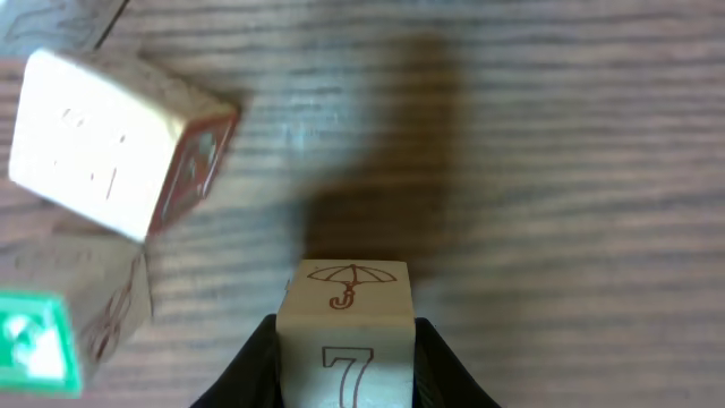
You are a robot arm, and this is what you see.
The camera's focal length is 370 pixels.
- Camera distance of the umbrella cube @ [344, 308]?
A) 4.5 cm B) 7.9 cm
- B
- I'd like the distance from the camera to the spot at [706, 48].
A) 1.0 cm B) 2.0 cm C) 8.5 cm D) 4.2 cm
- C
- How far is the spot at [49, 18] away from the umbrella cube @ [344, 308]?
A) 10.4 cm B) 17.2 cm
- A
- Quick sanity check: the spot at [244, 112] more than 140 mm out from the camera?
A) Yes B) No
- B
